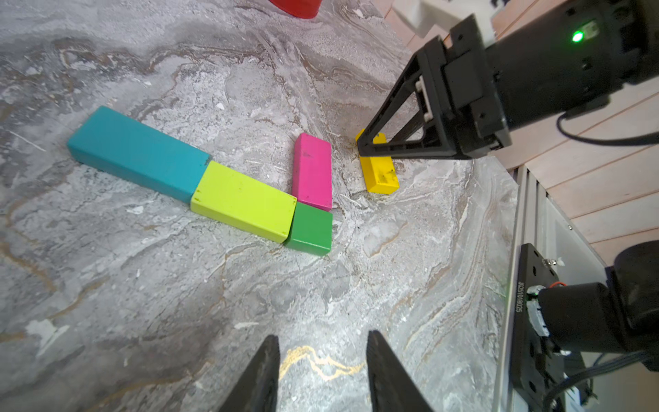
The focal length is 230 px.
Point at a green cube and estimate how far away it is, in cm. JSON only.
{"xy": [309, 229], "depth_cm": 15.8}
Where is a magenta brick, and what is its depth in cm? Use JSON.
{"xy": [313, 170], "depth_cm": 17.8}
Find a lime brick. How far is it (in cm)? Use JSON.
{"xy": [244, 201], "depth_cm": 14.2}
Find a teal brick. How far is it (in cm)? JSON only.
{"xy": [138, 153], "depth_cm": 12.5}
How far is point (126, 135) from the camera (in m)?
0.125
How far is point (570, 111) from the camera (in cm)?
13.7
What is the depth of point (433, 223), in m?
0.250
